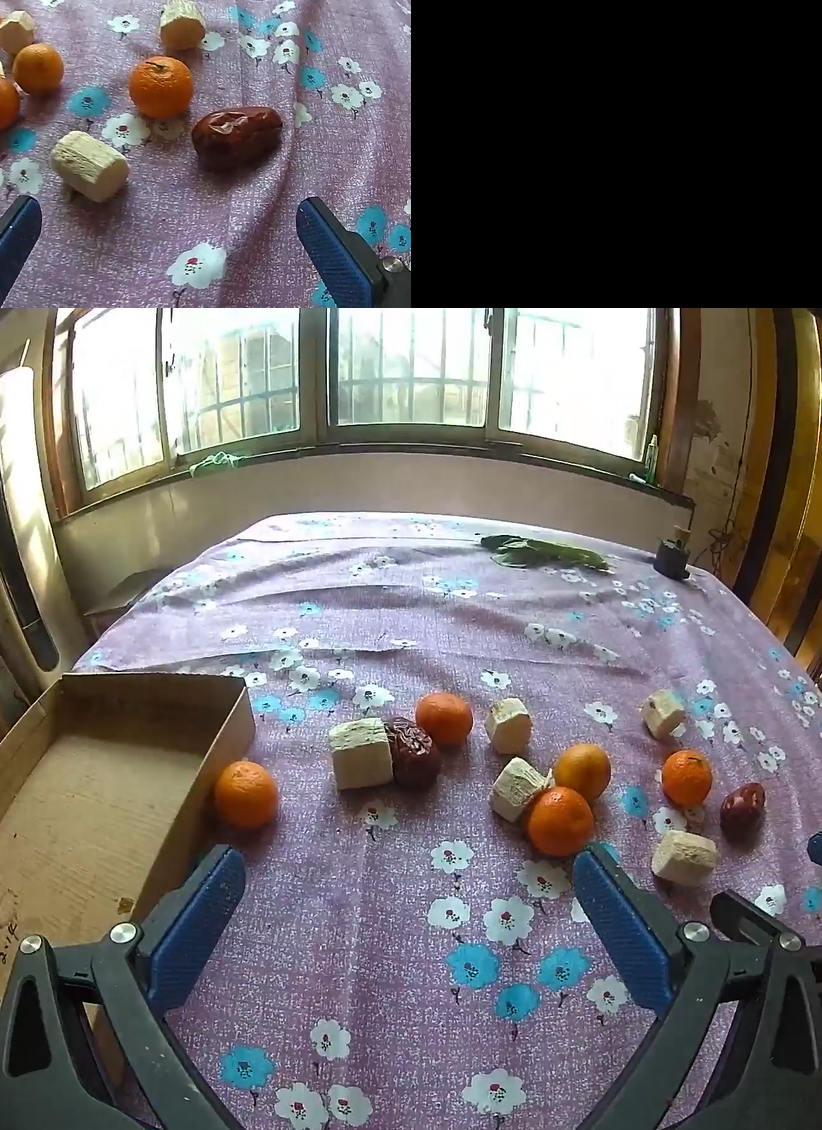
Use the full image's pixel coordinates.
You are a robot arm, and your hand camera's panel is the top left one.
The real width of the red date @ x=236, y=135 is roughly 0.030 m.
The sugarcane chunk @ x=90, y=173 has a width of 0.039 m.
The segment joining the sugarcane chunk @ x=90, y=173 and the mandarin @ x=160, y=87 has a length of 0.059 m.
